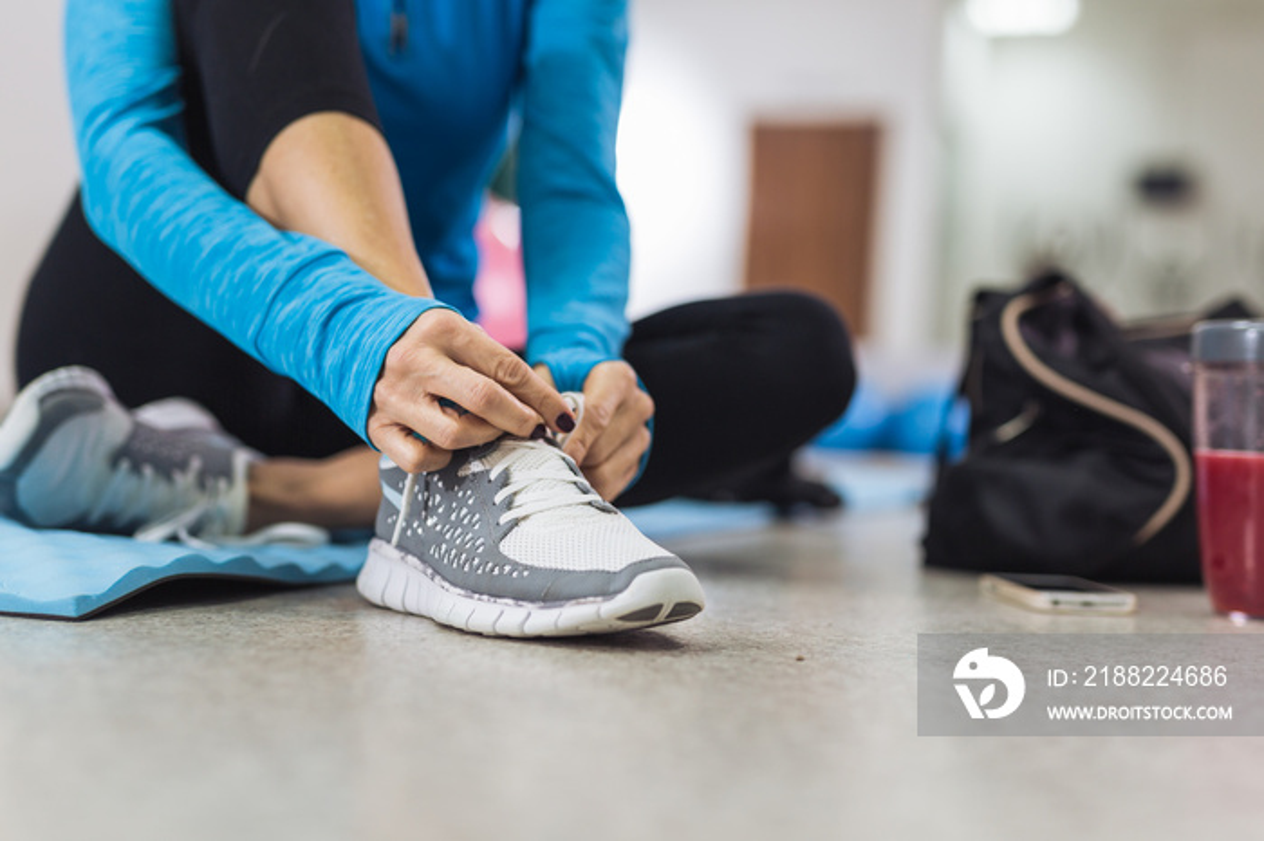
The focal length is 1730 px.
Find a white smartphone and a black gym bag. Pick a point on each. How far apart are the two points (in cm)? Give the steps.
White smartphone: at (1059, 594), depth ≈ 134.2 cm
Black gym bag: at (1071, 443), depth ≈ 159.5 cm
Difference across the image ≈ 13.6 cm
Depth difference = 159.5 - 134.2 = 25.3 cm
Distance = √(difference across the image² + depth difference²) = √(13.6² + 25.3²) = 28.7 cm
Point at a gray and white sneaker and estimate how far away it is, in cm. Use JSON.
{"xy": [517, 551], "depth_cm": 109.7}
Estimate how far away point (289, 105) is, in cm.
119.9
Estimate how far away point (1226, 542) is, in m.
1.316
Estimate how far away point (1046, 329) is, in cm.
166.2
